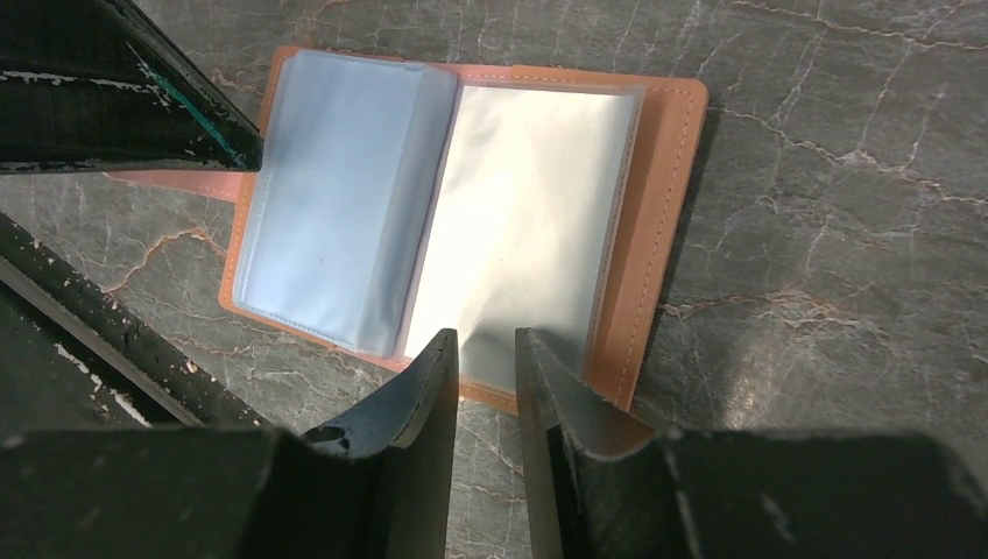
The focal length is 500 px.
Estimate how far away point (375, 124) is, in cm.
16.7
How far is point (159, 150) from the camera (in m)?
0.151
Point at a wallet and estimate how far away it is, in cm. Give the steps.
Location: (461, 200)
Endpoints: (390, 367), (417, 63)
Apparent size = √((417 − 390)² + (367 − 63)²) = 305 px
Actual size ≈ 10.1 cm
Distance from the camera = focal length × actual size ÷ apparent size = 500 × 10.1 ÷ 305 = 16.6 cm
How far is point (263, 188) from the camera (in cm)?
18.6
